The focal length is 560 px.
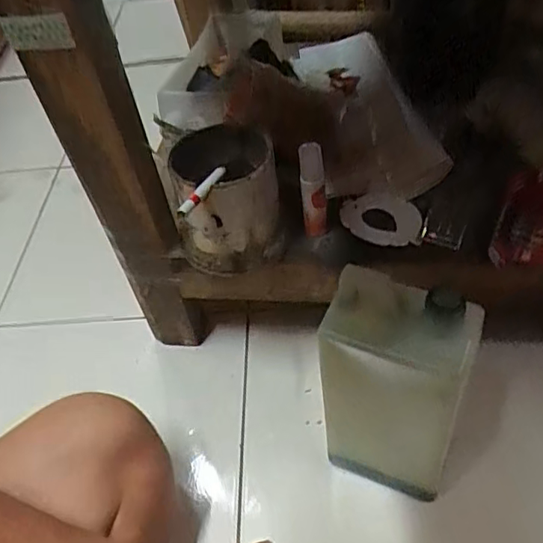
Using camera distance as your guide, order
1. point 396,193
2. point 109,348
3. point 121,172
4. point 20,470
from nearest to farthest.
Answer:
point 20,470, point 121,172, point 396,193, point 109,348

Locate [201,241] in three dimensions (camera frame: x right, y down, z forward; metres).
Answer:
(-0.057, -0.024, 0.458)

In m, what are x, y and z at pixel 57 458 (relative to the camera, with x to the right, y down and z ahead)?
(-0.145, 0.127, 0.380)

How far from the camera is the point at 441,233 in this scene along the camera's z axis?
0.479 m

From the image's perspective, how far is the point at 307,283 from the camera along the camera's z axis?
502mm

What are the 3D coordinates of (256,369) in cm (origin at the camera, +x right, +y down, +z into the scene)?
(-1.5, 9.7, 56.1)

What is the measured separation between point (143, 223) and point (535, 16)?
24.67 inches

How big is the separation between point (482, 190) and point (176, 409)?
36.0cm

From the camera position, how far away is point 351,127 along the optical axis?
0.585 metres

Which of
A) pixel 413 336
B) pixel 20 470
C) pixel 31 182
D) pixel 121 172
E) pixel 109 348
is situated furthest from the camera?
pixel 31 182

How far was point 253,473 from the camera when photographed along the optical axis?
539mm

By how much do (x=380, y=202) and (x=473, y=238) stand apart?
0.088 metres

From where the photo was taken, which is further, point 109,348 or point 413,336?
point 109,348

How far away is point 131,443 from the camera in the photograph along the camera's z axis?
40.4cm

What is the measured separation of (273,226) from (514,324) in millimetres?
239

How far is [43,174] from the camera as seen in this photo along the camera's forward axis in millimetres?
848

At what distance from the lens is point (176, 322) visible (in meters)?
0.577

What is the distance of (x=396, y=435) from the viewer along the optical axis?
0.408m

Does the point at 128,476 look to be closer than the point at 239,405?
Yes

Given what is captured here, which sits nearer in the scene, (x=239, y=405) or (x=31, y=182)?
(x=239, y=405)

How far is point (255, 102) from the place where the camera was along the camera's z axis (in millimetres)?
597

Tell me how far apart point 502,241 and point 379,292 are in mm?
154

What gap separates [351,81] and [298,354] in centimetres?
33.5
